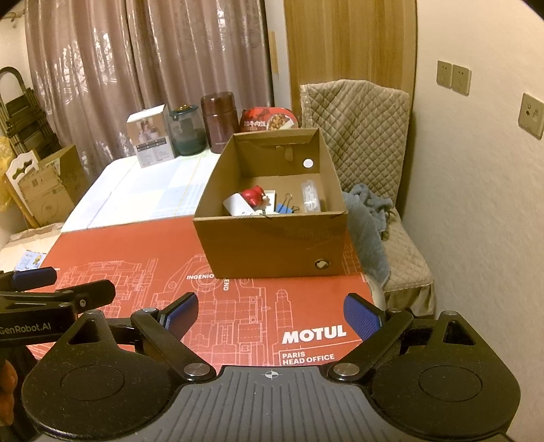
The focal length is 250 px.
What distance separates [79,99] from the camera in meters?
1.303

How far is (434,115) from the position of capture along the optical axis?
0.706 metres

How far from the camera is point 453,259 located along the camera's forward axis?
73.6 cm

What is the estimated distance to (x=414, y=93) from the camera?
2.565ft

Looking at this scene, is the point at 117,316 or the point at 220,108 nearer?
the point at 117,316

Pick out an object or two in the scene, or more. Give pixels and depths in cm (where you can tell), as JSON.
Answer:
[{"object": "white card", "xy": [236, 204], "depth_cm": 48.5}, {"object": "blue binder clip", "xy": [284, 208]}, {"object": "open cardboard box", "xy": [272, 245], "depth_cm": 36.4}, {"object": "clear plastic case", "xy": [311, 197]}, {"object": "grey cloth", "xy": [367, 221], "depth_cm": 77.7}, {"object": "red printed sheet", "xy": [135, 251], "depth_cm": 50.2}]

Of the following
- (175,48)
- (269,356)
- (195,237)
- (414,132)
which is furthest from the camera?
(175,48)

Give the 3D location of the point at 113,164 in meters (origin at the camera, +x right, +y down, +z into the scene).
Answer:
(-0.647, -0.294, 0.880)

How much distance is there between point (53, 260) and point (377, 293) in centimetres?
77.3

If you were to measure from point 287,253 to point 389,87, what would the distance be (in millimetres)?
828

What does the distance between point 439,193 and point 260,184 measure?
0.664m

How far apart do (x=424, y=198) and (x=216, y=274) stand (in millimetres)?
884

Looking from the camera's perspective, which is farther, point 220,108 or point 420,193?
point 420,193

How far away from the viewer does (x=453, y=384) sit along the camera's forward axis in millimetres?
42

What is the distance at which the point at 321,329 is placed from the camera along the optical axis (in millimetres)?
341

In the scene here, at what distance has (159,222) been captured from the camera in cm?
57.2

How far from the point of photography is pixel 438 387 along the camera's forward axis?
1.69 inches

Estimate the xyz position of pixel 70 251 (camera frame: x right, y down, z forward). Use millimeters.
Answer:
(-531, 43, 523)
